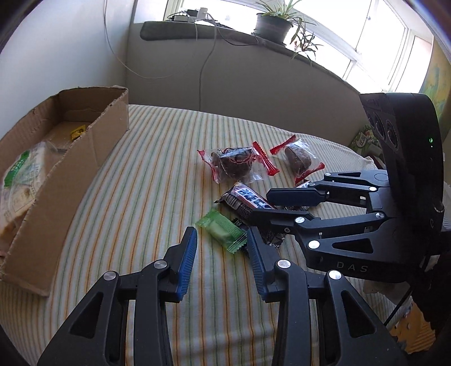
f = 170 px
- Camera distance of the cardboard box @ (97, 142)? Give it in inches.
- 6 inches
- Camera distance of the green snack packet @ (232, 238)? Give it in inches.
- 6 inches
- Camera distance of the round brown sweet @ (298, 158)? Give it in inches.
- 9 inches
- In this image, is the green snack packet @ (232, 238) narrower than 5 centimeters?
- yes
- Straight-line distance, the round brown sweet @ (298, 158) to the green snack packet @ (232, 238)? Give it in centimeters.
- 15 centimeters
